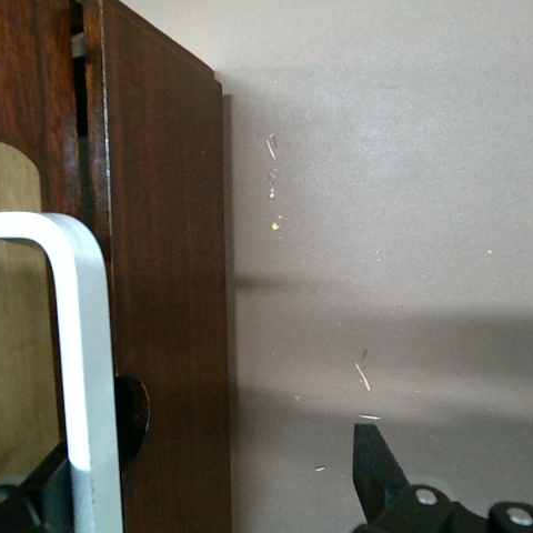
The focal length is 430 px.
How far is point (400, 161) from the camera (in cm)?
22.5
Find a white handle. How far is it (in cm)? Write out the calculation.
Pixel: (70, 244)
Edge pixels: (33, 212), (120, 495)
Apparent size = √((120 - 33)² + (495 - 212)²) = 296 px
Actual size ≈ 8.8 cm
Distance from the camera = focal length × actual size / apparent size = 430 × 8.8 / 296 = 12.8 cm
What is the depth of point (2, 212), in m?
0.121
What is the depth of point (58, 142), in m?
0.148
